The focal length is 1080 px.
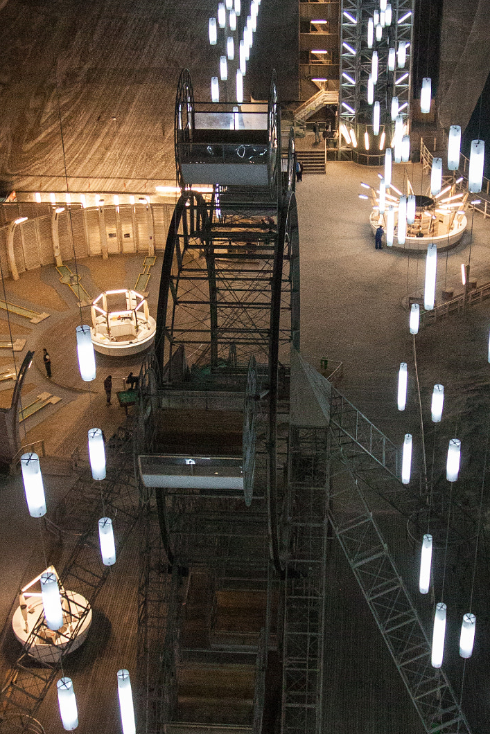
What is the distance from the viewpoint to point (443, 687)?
11.8 meters

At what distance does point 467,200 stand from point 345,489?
7905 mm

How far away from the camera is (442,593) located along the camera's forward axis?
13586 mm

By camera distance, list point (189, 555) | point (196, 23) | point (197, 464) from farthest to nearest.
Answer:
point (196, 23) → point (189, 555) → point (197, 464)

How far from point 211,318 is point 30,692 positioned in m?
5.00

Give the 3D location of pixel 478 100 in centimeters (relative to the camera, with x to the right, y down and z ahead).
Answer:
(625, -713, 2840)

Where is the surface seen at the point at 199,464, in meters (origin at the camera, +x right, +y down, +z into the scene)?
(-0.42, 0.91, 10.28)

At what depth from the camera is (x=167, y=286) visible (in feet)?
40.5

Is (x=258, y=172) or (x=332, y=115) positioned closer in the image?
(x=258, y=172)

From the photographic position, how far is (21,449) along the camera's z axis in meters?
16.4

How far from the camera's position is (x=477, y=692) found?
1280 centimetres

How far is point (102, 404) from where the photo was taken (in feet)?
57.7

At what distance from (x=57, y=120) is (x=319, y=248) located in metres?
6.55

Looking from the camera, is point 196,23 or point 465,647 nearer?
point 465,647

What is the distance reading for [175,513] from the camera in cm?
1267

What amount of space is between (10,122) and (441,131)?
32.9 ft

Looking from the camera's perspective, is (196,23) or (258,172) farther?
(196,23)

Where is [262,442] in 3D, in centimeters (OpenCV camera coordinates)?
(22, 92, 1324)

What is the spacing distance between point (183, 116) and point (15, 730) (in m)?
7.46

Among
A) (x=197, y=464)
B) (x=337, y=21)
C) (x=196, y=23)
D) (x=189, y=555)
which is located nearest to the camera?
(x=197, y=464)

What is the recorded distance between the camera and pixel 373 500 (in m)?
14.6

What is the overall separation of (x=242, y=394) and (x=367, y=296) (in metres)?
7.21

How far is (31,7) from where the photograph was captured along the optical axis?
20792 millimetres
